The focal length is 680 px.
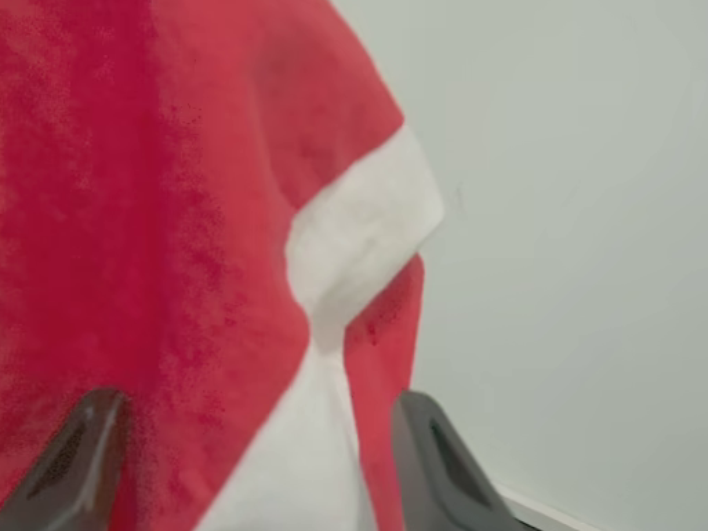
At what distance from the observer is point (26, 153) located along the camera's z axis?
0.099 meters

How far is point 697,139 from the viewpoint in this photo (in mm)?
578

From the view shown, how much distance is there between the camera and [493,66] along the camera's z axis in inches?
25.31

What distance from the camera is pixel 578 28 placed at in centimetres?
60.1

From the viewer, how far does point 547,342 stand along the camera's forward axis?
0.692 metres

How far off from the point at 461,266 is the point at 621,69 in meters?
0.224

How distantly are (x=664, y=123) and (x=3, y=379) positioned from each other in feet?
1.922

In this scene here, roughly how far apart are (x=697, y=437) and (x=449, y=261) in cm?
28.4

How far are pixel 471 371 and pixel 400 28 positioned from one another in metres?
0.353

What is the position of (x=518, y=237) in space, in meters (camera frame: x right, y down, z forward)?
(0.153, -0.024, 0.676)

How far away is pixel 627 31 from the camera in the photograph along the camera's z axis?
0.583 m

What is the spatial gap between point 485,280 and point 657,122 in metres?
0.205

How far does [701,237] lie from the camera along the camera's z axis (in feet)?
1.953

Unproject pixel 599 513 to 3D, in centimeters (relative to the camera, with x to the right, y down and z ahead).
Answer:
(25.9, 26.3, 71.5)

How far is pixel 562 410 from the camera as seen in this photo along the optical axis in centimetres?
70.3

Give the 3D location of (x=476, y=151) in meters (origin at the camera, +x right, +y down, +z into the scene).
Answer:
(0.111, -0.105, 0.672)

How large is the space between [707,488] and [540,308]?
0.230 m

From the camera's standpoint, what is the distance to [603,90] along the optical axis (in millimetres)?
603
